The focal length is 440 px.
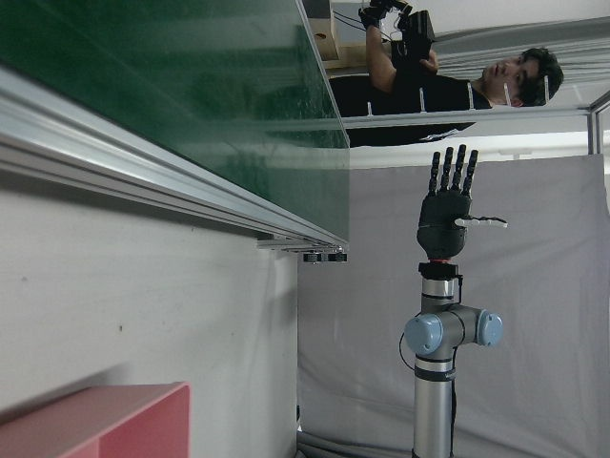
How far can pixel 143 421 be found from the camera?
1.515 feet

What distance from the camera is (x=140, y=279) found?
0.554 m

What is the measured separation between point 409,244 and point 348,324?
326 mm

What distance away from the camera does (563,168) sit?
4.348ft

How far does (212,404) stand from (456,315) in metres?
0.531

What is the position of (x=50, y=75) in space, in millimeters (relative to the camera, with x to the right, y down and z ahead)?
(-85, -51, 145)

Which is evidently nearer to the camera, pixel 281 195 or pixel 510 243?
pixel 281 195

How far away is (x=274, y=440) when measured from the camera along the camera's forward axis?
116.6cm

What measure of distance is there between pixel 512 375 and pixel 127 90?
142.0 cm

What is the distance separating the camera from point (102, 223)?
18.92 inches

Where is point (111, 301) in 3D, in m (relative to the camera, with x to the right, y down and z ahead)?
(-0.219, 0.082, 0.493)

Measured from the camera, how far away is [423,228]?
105.4cm

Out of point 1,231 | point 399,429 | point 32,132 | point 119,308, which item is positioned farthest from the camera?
point 399,429

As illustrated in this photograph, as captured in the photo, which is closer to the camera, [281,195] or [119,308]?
[281,195]

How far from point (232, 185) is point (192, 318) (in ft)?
1.431

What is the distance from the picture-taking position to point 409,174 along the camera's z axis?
1427mm

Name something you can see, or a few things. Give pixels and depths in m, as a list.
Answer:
- desk (214, 320): 0.783 m

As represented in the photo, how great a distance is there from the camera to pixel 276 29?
434mm
